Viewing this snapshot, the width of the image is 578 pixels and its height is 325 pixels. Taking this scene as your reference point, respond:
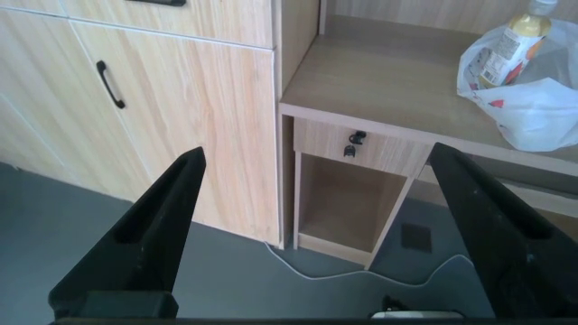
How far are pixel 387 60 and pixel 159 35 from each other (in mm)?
473

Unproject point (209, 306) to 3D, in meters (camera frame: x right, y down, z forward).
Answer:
(-0.242, 0.429, 0.919)

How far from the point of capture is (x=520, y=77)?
616mm

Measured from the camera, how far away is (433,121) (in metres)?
0.533

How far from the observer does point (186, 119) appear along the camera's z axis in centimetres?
65.8

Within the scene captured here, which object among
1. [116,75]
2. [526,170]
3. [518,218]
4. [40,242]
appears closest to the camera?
[518,218]

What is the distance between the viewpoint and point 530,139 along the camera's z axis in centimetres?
47.0

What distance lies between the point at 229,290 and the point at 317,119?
666mm

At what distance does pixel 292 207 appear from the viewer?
0.882 m

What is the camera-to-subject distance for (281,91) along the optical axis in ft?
1.837

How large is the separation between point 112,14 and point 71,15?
0.318ft

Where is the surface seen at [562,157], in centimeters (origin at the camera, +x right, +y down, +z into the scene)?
(45.1, -1.9, 48.0)

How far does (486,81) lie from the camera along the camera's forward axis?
0.590 meters

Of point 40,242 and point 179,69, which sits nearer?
point 179,69

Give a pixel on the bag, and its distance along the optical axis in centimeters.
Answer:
[533, 90], 45.7 centimeters

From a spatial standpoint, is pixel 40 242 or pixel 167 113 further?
pixel 40 242

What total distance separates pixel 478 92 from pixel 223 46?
0.451 m

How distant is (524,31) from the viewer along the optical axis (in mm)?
516
